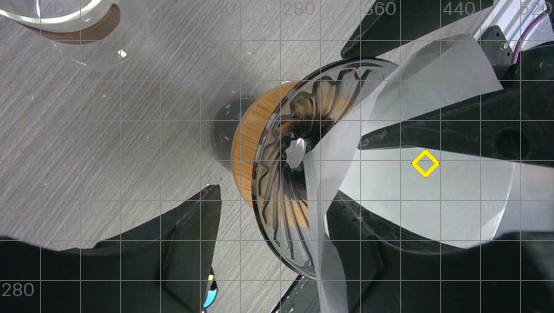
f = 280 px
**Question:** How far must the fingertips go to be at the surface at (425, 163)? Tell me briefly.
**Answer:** The gap from the gripper tips to the surface at (425, 163) is around 8 cm.

